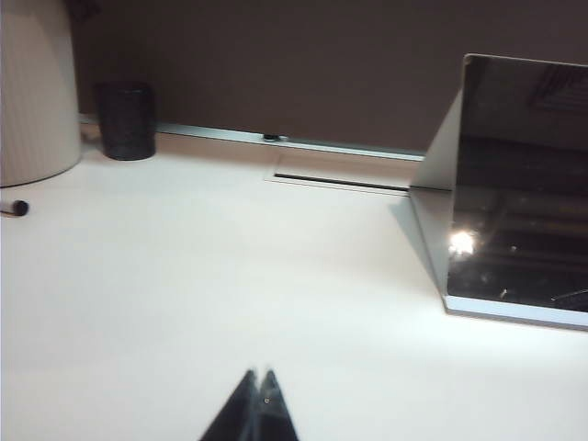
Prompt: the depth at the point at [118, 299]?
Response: 0.341 meters.

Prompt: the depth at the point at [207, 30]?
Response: 0.634 meters.

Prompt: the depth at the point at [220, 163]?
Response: 0.632 meters.

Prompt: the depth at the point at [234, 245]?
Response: 0.431 meters.

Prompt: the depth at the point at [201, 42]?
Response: 0.646 meters.

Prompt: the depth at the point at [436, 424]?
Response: 0.260 meters.

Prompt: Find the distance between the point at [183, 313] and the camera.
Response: 0.333 meters.

